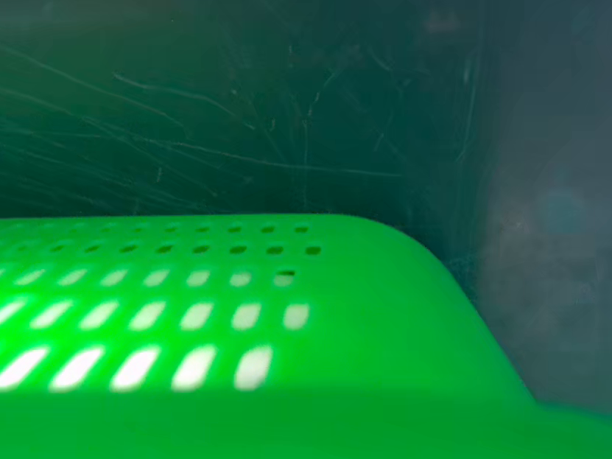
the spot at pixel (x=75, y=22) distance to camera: 11 centimeters
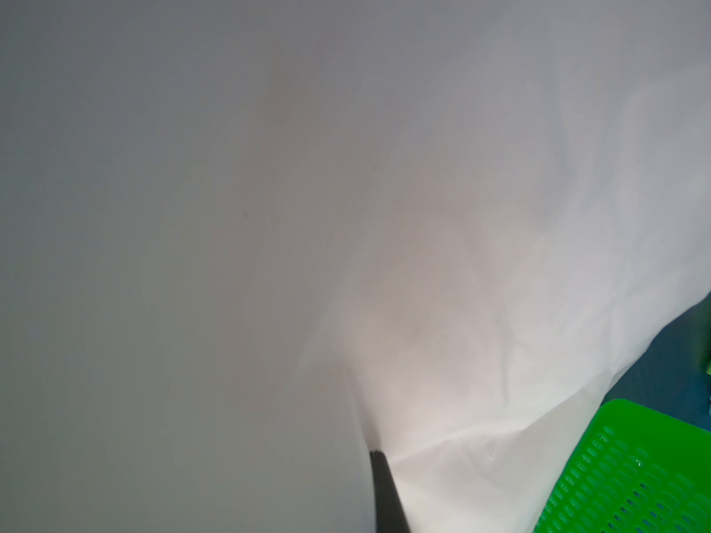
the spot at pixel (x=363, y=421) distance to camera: 11 centimeters
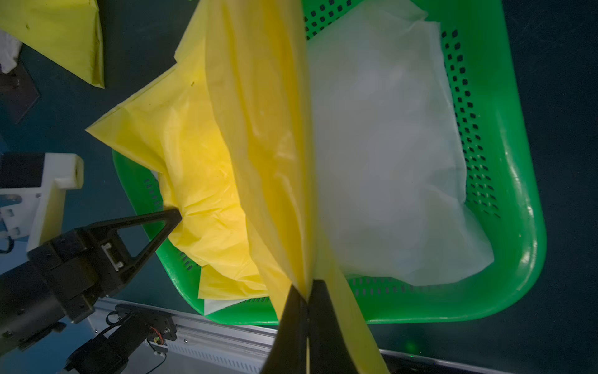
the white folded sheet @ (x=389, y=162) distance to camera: 21 centimeters
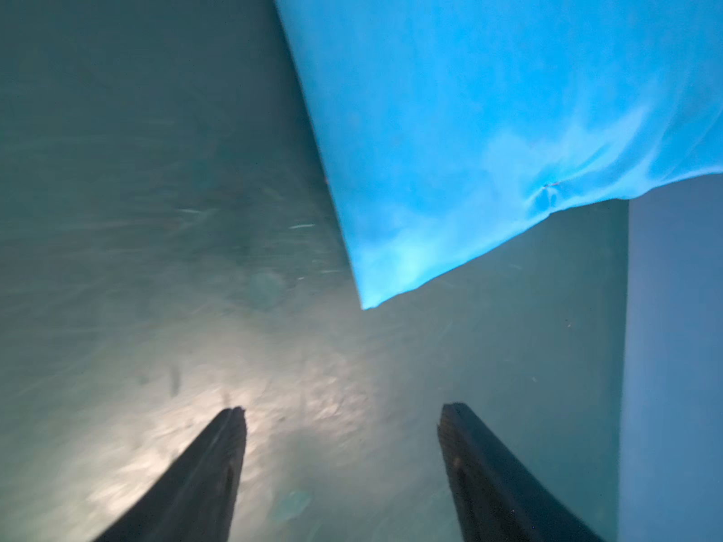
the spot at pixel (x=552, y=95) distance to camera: 13 centimeters
